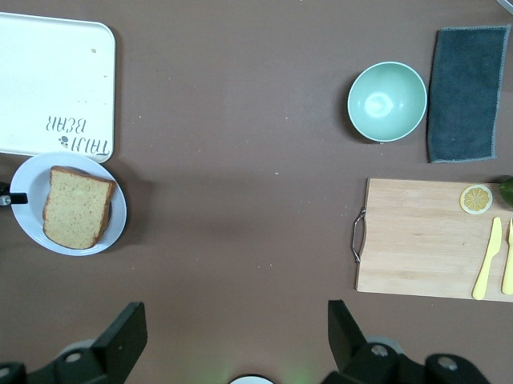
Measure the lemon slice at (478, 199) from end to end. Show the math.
Real size ≈ 5.8 cm
Edges: (460, 199), (492, 199)
Size in the image = 492 - 460 = 32 px
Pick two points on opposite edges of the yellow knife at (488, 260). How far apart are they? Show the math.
Real size ≈ 16.6 cm
Edges: (477, 299), (500, 220)
Size in the image = sqrt((500 - 477)^2 + (299 - 220)^2) = 82 px
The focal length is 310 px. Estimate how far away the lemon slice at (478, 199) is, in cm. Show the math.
Distance from the camera = focal length * real size / size in the image = 310 * 5.8 / 32 = 56.2 cm
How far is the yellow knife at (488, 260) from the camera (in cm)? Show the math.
Distance from the camera = focal length * real size / size in the image = 310 * 16.6 / 82 = 62.8 cm
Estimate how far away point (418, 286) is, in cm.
62.3
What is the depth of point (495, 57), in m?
0.544
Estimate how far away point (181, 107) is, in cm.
60.4
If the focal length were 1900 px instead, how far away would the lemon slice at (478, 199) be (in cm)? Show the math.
Distance from the camera = focal length * real size / size in the image = 1900 * 5.8 / 32 = 344.4 cm
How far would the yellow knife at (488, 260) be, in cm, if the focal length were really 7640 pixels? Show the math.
Distance from the camera = focal length * real size / size in the image = 7640 * 16.6 / 82 = 1546.6 cm
